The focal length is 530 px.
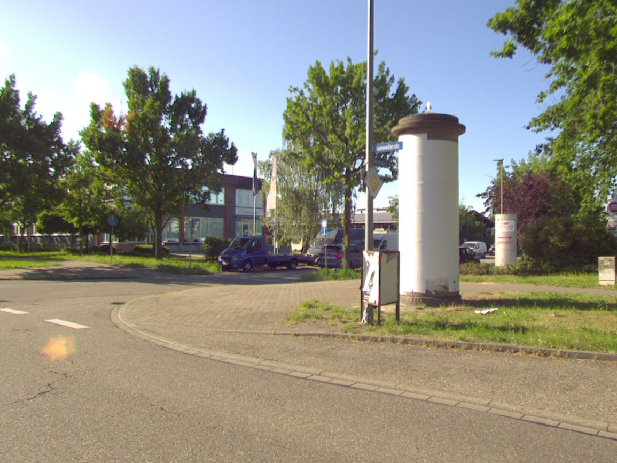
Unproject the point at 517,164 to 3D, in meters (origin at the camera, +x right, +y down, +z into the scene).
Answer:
(19.77, -6.09, 49.62)

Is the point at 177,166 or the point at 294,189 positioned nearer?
the point at 177,166

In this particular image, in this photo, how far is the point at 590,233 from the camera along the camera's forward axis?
1831cm

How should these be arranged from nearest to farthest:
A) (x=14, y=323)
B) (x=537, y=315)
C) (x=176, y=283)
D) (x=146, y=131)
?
(x=537, y=315), (x=14, y=323), (x=176, y=283), (x=146, y=131)

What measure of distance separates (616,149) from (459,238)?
878 centimetres

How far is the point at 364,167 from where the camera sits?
2482 centimetres

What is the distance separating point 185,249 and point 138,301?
42309mm

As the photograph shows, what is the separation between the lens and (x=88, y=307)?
14.2 m

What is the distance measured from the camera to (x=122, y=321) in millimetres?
11130

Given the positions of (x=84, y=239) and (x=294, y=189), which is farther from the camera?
(x=84, y=239)

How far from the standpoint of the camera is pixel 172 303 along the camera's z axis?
1429cm

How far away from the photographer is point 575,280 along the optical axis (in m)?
17.1

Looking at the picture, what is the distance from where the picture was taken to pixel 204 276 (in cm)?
2877

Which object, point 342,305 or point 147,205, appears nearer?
point 342,305

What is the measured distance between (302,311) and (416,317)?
8.73ft

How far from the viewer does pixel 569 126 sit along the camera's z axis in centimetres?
1689

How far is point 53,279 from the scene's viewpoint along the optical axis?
24.6 metres

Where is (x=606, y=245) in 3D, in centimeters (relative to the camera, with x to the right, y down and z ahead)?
(1084, 48, 1909)

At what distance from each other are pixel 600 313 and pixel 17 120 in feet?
104

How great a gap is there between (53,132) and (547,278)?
1017 inches

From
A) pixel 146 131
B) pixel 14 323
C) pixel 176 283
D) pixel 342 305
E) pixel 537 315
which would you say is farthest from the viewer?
pixel 146 131

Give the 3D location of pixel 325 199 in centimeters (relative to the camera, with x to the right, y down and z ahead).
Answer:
(142, -259, 4379)

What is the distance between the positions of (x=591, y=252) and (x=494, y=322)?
1145 cm
